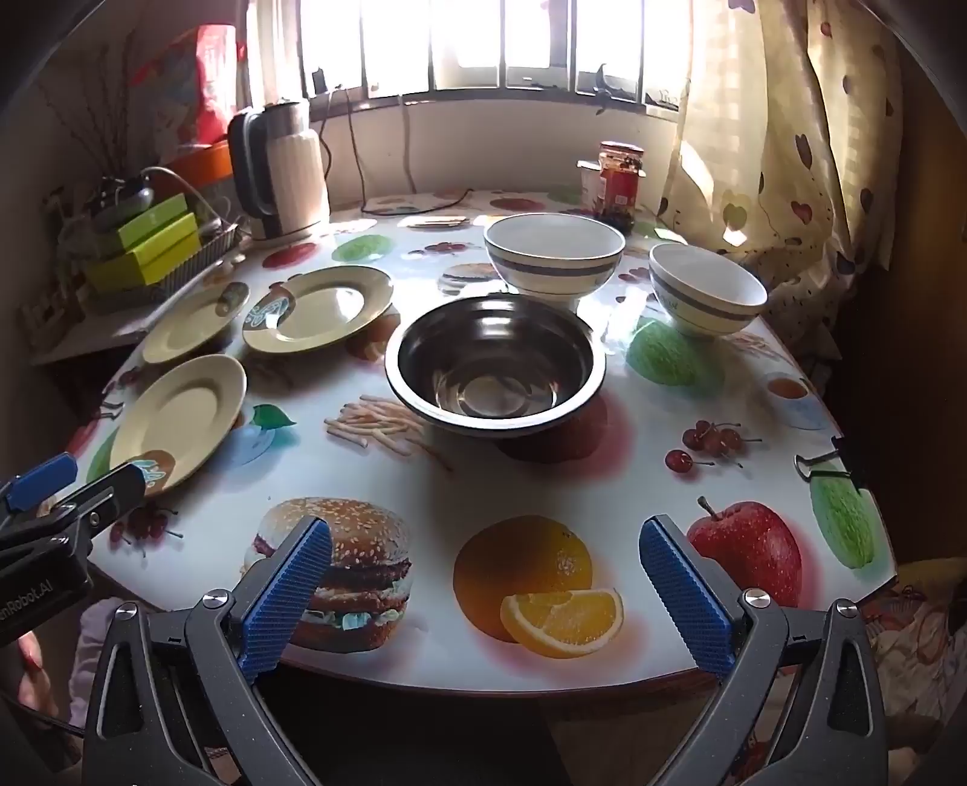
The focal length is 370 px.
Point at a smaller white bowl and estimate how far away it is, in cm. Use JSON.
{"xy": [710, 295], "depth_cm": 22.8}
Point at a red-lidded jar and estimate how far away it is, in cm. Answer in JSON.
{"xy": [619, 159], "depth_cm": 40.4}
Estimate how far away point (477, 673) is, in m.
0.13
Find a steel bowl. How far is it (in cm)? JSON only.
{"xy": [491, 364], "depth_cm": 25.7}
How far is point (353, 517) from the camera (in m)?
0.18
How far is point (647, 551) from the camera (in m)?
0.10
